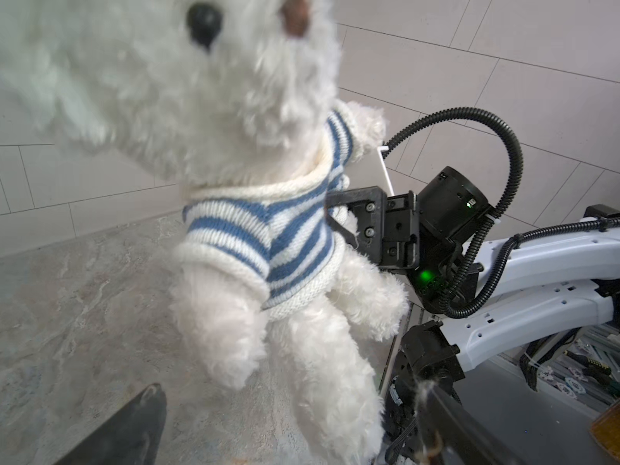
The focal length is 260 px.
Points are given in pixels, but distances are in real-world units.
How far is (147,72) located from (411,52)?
69.1 centimetres

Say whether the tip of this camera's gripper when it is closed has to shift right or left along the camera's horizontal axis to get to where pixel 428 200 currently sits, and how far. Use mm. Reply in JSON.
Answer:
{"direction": "right", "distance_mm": 134}

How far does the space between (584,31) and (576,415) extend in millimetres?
706

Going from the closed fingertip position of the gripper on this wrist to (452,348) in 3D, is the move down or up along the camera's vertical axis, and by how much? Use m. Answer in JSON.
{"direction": "down", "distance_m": 0.099}

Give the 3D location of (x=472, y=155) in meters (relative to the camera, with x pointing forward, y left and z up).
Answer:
(0.632, -0.365, 0.159)

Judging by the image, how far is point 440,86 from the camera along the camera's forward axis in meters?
0.626

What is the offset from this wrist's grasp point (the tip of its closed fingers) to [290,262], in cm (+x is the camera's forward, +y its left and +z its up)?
(5.6, 0.3, 4.0)

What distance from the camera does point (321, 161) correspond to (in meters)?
0.151

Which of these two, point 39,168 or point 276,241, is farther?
point 39,168

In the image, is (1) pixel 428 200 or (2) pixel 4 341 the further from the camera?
(2) pixel 4 341

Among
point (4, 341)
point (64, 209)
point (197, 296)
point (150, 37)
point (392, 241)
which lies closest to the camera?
point (150, 37)

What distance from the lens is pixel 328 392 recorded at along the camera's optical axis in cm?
16.2

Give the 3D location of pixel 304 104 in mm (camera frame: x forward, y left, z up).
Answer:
(106, 3, 47)

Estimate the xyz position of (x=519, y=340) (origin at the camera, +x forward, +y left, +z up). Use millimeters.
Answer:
(376, -287, -140)

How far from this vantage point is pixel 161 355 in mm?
407

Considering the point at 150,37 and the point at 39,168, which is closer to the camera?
the point at 150,37

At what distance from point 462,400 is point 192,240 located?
62.0 centimetres

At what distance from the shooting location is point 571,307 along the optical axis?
34.6 centimetres

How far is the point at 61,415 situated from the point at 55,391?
0.038 m

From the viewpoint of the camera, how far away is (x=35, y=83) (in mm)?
85

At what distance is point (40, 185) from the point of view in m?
0.496

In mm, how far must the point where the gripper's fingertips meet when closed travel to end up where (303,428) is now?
107

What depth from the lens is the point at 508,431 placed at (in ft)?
1.637

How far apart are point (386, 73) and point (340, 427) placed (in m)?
0.705

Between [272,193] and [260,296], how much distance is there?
0.157ft

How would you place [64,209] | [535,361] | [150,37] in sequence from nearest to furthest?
[150,37] < [64,209] < [535,361]

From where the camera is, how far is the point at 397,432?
0.418 metres
